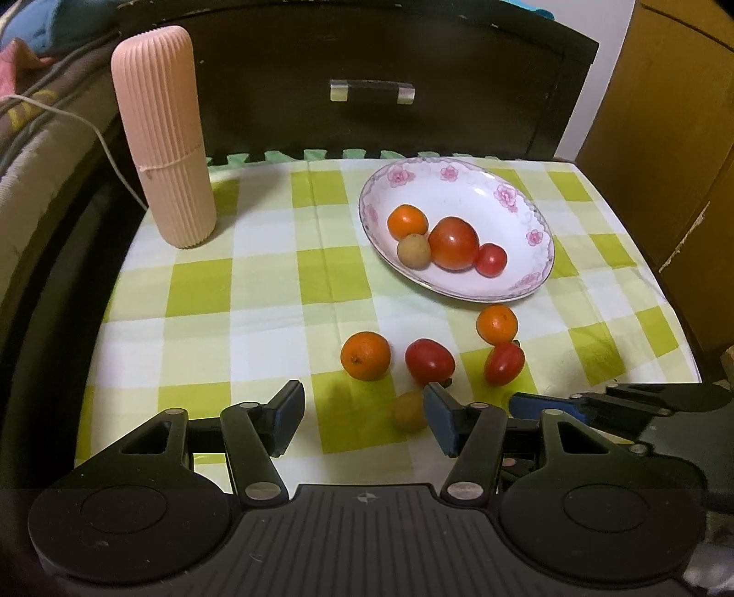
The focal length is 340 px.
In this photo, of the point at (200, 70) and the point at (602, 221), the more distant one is the point at (602, 221).
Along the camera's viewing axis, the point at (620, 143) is 655 mm out.
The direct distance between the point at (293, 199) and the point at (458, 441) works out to 291 mm.
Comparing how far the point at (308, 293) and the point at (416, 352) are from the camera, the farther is the point at (308, 293).
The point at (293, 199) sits 327 mm from the camera.
